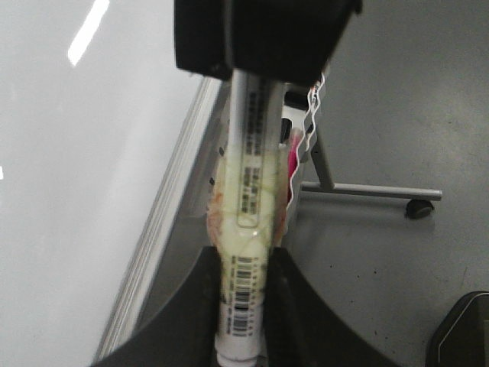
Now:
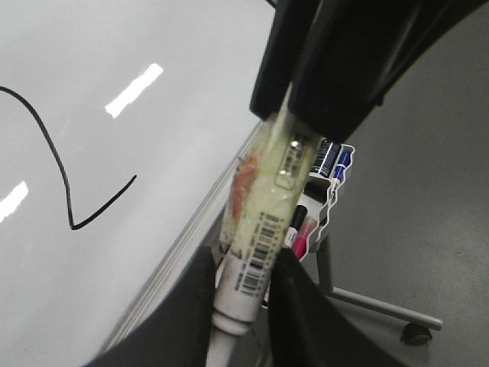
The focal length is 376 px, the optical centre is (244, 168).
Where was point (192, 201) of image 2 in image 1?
[165, 146]
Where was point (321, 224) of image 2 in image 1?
[308, 132]
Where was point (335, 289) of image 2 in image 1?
[336, 185]
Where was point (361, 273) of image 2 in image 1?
[359, 164]
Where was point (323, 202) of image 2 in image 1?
[306, 110]
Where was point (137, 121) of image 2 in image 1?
[78, 74]
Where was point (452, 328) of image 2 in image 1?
[452, 194]
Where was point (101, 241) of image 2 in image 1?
[78, 213]
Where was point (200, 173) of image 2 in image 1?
[166, 114]
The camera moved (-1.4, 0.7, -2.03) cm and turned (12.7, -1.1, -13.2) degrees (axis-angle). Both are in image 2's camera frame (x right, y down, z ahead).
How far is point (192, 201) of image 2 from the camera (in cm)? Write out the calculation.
In image 1: (165, 146)
Lens distortion: small
With the camera's turn undone = (165, 146) rotated by (-12.7, 1.1, 13.2) degrees = (170, 212)
Shift in x = 170 - 192 = -22 px
Pixels from centre = 170 - 244 = -74 px
Depth = (focal length · move right - pixels from centre · move ahead) / shift = (376 · (-1.4) - (-74) · (-2.03)) / (-22) = (-526.4 - 150.22) / (-22) = -676.62 / (-22) = 30.8 cm
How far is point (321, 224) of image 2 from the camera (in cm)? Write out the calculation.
In image 1: (308, 132)
Lens distortion: small
With the camera's turn undone = (308, 132) rotated by (-12.7, 1.1, 13.2) degrees = (313, 232)
Shift in x = 313 - 321 = -8 px, too small to triangulate
Depth ≈ 48.4 cm
